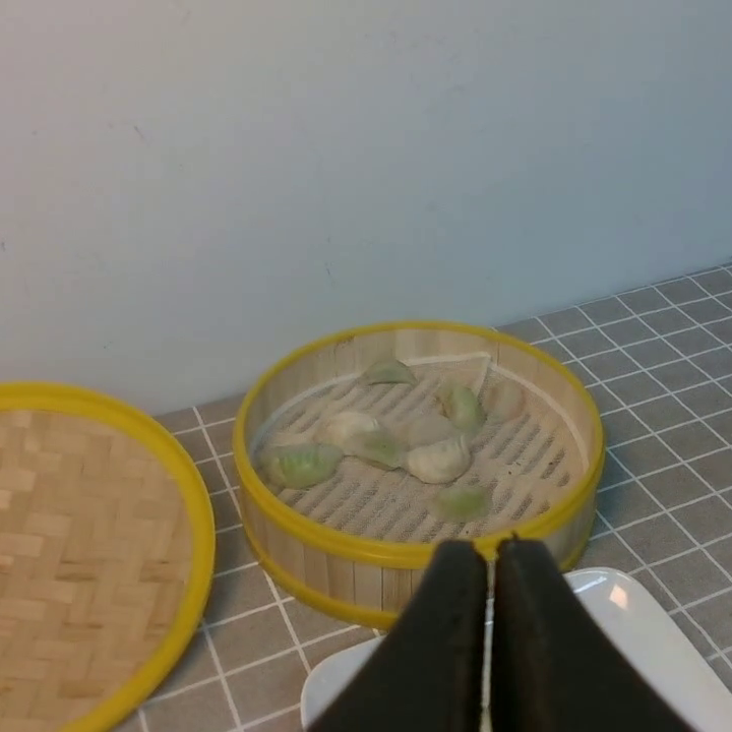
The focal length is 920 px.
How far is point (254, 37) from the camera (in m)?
0.624
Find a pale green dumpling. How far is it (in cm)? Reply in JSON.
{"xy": [300, 466], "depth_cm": 63.5}
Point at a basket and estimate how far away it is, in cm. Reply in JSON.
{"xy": [345, 535], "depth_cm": 54.9}
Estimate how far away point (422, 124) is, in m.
0.725
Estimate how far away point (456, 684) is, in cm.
8.1
